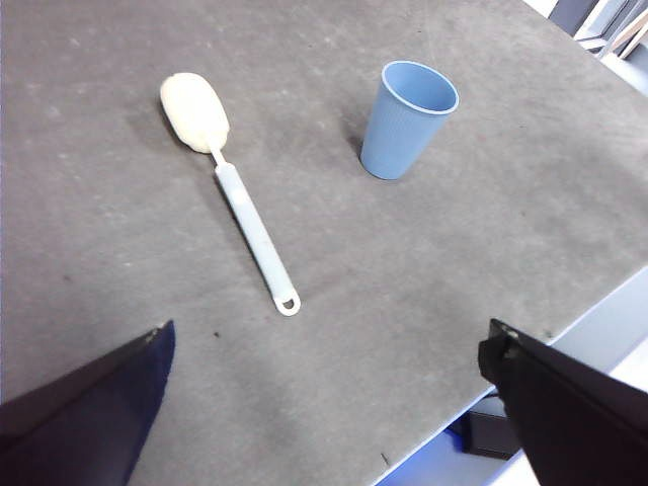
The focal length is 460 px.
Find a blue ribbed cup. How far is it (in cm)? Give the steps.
Pixel: (390, 137)
Endpoints: (395, 179), (425, 66)
Size in the image = √((425 − 395)² + (179 − 66)²) = 117 px
Actual size ≈ 12.1 cm
Distance = focal length × actual size ÷ size in the image = 460 × 12.1 ÷ 117 = 47.6 cm
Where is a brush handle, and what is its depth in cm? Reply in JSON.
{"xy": [257, 237], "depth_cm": 40.9}
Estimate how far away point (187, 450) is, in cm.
30.9
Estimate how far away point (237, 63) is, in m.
0.577
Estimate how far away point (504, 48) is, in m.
0.808
